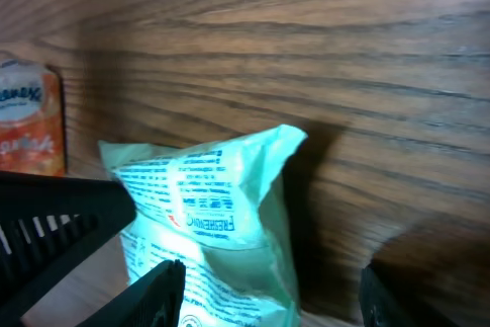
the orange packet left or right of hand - Left
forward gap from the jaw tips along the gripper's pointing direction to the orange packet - 10 cm
